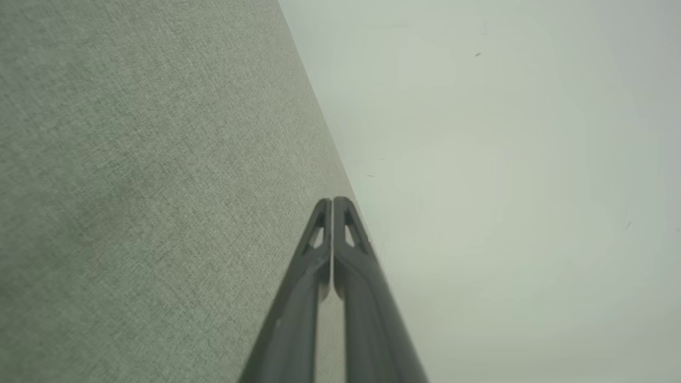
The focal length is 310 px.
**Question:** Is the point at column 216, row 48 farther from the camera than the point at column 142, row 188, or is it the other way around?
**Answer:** the point at column 216, row 48

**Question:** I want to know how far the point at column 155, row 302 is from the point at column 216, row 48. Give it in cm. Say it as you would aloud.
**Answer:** nineteen centimetres

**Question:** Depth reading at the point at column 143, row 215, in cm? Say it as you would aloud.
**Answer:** fifteen centimetres

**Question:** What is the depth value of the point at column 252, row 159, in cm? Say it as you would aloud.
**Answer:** twenty-four centimetres

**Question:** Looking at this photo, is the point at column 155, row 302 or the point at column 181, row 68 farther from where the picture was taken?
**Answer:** the point at column 181, row 68

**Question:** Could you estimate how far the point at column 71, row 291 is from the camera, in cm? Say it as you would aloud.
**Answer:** eleven centimetres

